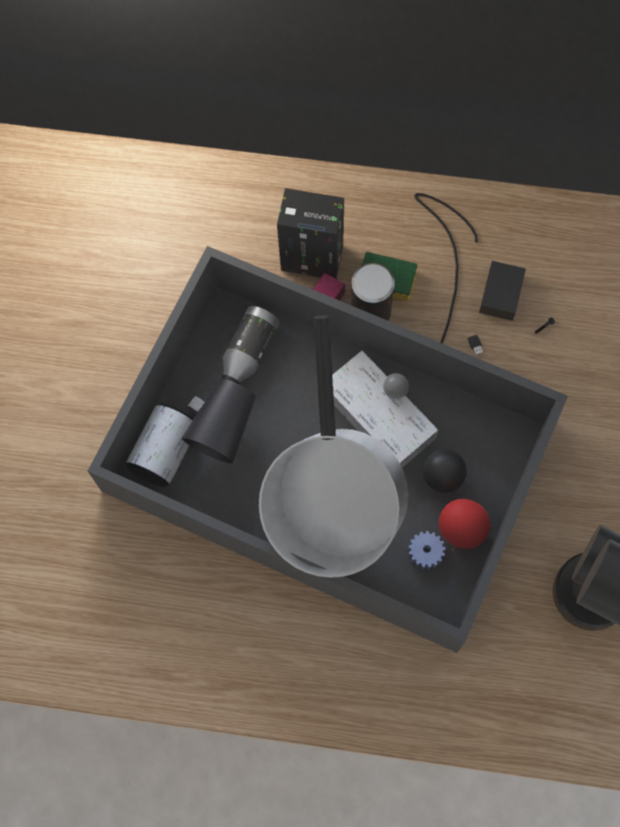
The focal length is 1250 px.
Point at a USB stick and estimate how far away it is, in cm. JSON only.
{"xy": [475, 344], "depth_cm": 201.3}
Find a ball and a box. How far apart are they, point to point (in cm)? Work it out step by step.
Ball: at (395, 386), depth ≈ 190.9 cm
Box: at (380, 409), depth ≈ 193.9 cm
Difference in the image plane ≈ 4.2 cm
Depth difference = 193.9 - 190.9 = 3.0 cm
Total distance = sqrt(difference in the image plane^2 + depth difference^2) = sqrt(4.2^2 + 3.0^2) = 5.2 cm
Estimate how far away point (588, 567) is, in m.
1.68
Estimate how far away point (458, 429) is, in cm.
197.5
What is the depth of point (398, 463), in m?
1.82
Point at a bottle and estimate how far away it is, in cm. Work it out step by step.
Pixel: (249, 344)
Opposite edges: (230, 381), (266, 310)
Size in the image = sqrt((266 - 230)^2 + (381 - 310)^2) = 80 px
Physical size ≈ 12.7 cm
Distance from the camera = focal length * physical size / size in the image = 1250 * 12.7 / 80 = 198.4 cm
